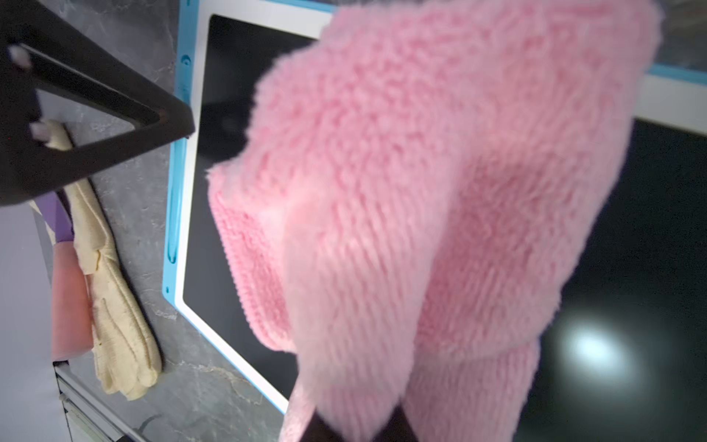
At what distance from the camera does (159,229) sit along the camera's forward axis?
0.583ft

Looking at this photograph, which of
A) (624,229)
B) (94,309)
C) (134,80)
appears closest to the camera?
(624,229)

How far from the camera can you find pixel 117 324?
0.215 metres

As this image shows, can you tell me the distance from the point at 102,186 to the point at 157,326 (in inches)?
4.69

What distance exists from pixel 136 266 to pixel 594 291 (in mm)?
283

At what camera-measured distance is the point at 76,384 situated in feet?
1.121

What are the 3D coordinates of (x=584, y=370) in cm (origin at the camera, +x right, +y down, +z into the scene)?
(7.4, 4.5, 7.9)

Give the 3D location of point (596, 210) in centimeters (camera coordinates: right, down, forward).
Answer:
(6.4, -0.2, 6.5)

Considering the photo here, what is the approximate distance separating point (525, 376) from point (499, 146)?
0.070 meters

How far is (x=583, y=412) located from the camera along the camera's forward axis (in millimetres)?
81

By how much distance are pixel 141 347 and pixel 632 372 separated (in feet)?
0.958

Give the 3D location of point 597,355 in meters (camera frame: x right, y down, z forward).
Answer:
(0.076, 0.040, 0.077)

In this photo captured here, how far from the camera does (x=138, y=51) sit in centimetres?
15.5

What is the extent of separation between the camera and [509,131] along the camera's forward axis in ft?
0.209

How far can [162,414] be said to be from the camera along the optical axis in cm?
23.2

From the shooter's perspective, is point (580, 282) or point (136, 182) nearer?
point (580, 282)

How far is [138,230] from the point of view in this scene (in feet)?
0.629

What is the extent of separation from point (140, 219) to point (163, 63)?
107mm

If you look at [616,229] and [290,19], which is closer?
[616,229]

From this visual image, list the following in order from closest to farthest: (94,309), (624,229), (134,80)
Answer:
(624,229) < (134,80) < (94,309)

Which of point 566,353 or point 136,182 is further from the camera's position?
point 136,182

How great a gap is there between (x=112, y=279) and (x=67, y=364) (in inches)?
10.91

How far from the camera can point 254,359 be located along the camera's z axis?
150mm
